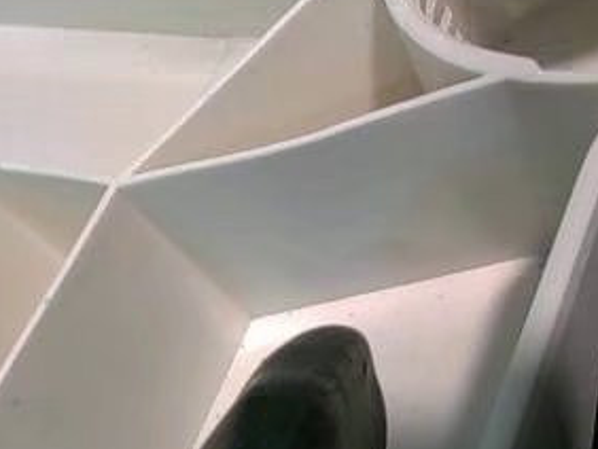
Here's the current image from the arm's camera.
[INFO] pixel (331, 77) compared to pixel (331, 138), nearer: Pixel (331, 138).
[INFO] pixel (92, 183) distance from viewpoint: 12.9 cm.
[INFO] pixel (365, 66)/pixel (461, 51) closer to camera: Pixel (461, 51).
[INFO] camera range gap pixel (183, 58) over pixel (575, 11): 5.1 cm.
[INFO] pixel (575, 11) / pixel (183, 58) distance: 8.6 cm.
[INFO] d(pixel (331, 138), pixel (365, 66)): 3.1 cm.
